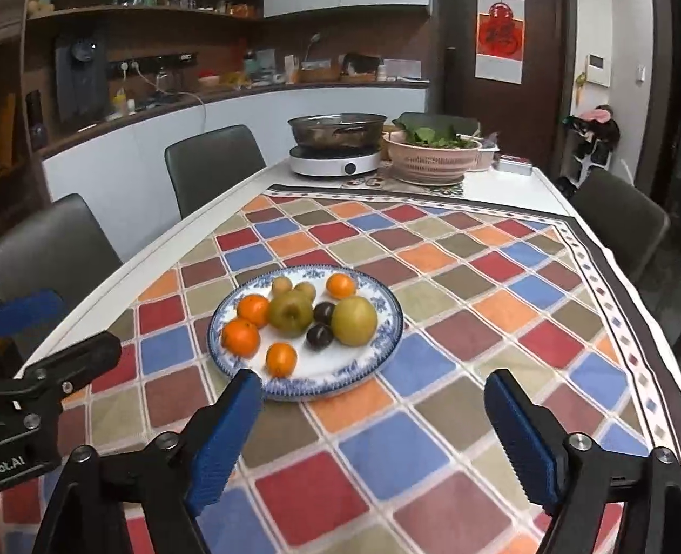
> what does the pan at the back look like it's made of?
Metal, with a glass-looking lid
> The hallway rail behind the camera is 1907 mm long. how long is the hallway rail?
The hallway rail is 1907 mm long.
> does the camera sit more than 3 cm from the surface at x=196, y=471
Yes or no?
Yes.
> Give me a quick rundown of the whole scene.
A dining table with a colorful checkered cloth has a plate of mixed fruit on it, with black and blue gripper fingers in the foreground. At the far end there's a pan on a white cooktop next to a basket of leafy greens. Dark chairs surround the table, and a curved counter with shelves runs along the back left.
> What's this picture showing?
A robot's view of a dining table with fruit on a patterned plate, plus a pan and a basket of greens further back.
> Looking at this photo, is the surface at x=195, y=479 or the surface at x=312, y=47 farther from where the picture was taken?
The surface at x=312, y=47.
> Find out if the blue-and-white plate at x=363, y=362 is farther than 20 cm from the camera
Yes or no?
Yes.
